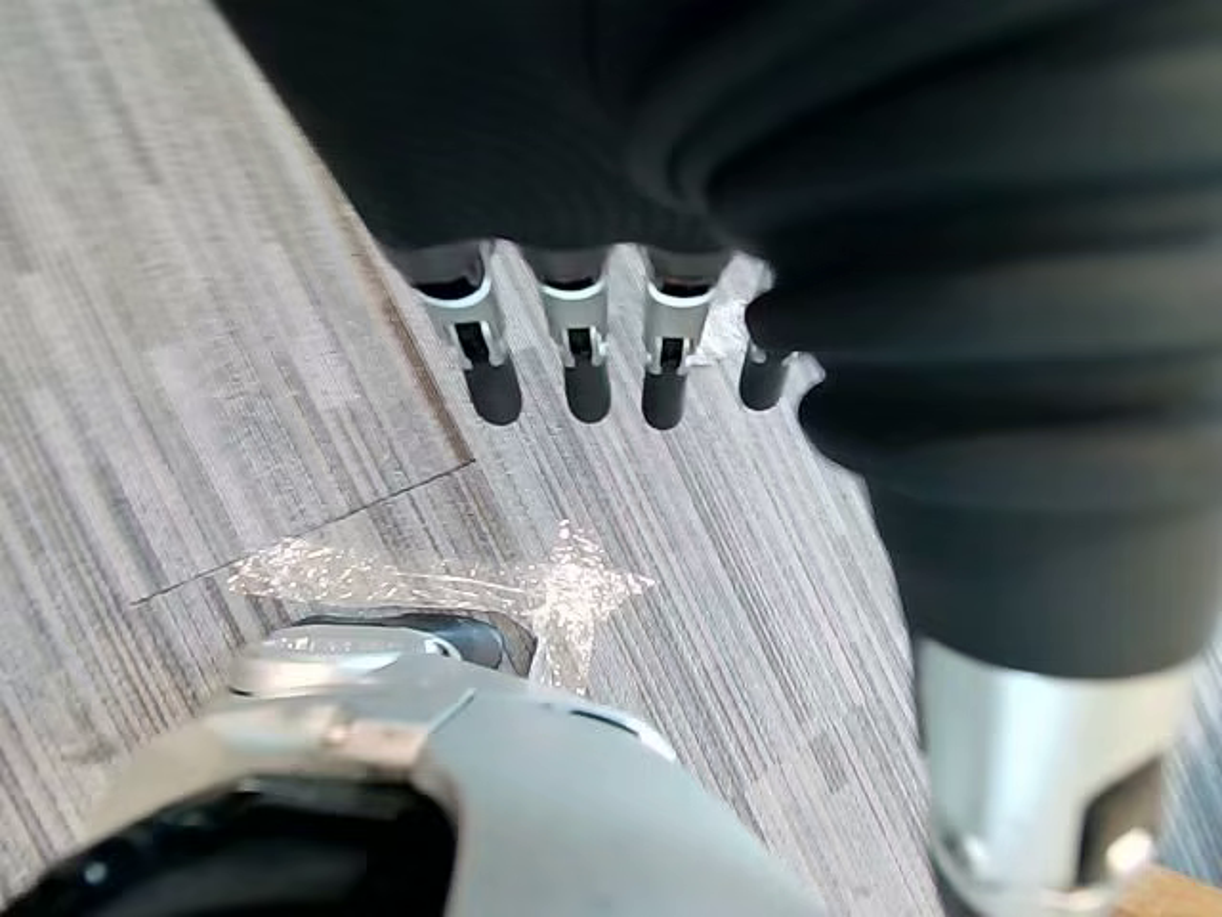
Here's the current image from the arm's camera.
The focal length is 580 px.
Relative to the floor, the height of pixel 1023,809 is 48.2cm.
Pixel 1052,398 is 49.6cm above the floor.
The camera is 53.6cm above the floor.
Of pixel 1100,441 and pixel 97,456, pixel 97,456 is lower.
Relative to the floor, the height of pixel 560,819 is 43.6cm.
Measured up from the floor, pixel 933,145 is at 50.0cm.
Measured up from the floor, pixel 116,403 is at 0.0cm.
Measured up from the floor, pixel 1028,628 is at 48.8cm.
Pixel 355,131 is 46.2cm above the floor.
